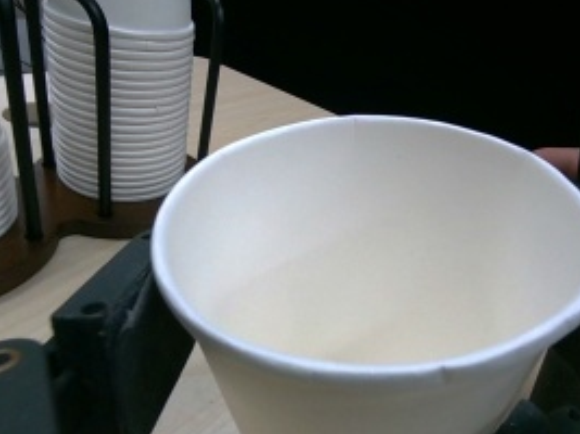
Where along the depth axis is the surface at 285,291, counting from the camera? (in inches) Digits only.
4.7
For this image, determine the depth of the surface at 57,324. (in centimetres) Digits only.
6.6
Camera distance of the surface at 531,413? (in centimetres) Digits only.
9.2
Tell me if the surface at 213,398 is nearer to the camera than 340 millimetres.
Yes
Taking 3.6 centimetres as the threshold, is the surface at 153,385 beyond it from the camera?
Yes
